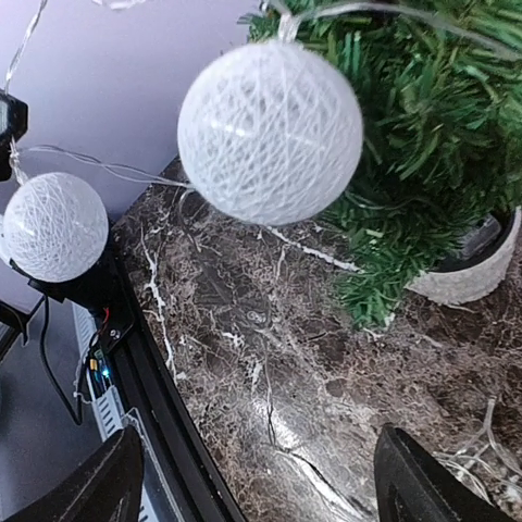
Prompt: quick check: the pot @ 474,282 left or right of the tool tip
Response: right

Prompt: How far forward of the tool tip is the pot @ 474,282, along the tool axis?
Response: 126 millimetres

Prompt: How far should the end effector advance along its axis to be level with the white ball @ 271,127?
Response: 28 millimetres

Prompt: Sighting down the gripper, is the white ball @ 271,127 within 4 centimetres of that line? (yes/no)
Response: no

